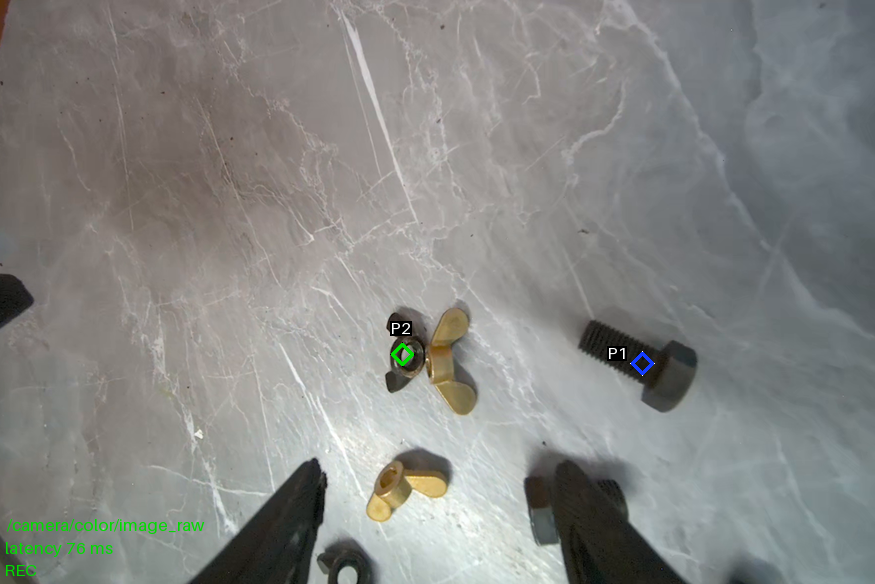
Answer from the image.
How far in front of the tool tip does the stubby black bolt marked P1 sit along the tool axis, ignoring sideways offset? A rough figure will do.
2 inches
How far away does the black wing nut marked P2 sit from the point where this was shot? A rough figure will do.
7 inches
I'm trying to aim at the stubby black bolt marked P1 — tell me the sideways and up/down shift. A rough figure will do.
3 inches right and 0 inches up
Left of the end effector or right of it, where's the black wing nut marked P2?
left
